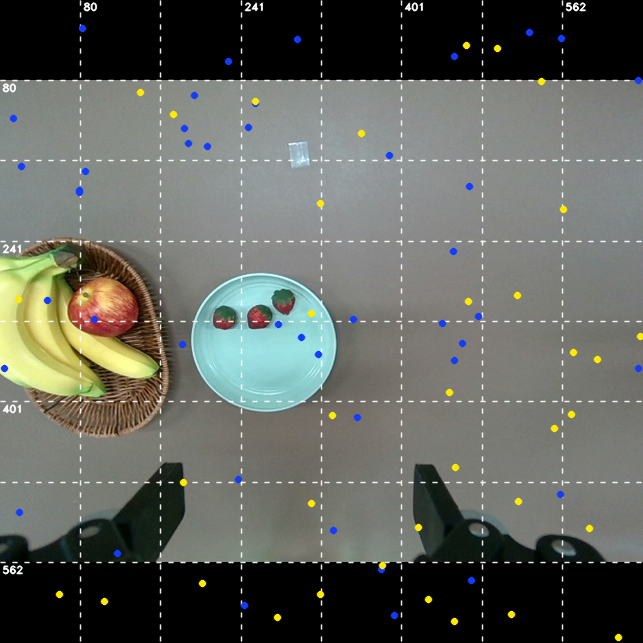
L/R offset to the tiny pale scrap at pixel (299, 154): left: 2.4cm
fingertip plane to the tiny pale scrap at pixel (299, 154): 35.9cm
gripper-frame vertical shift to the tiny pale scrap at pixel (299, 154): up: 25.2cm
